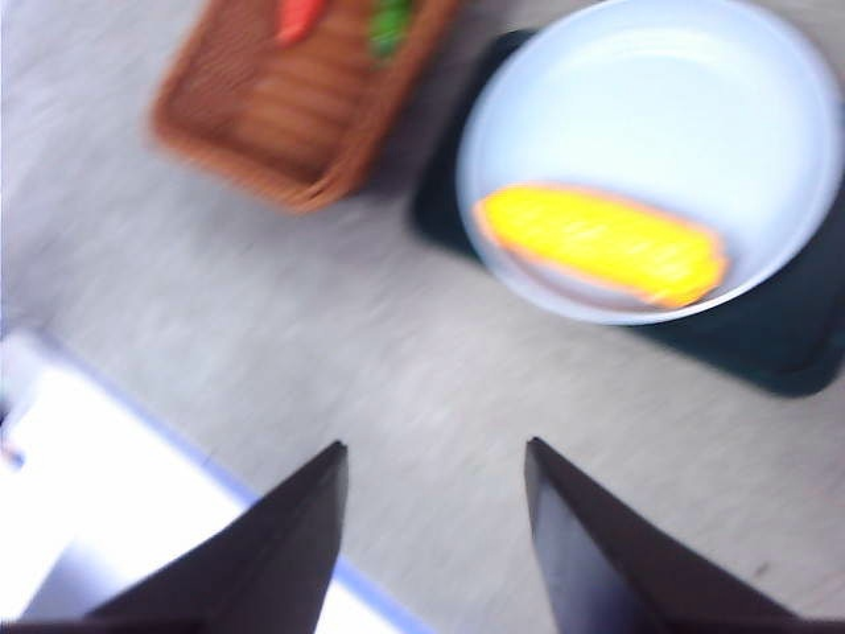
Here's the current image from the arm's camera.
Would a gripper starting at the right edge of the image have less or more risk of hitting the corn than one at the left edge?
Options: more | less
more

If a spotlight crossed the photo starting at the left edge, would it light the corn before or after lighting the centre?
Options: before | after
after

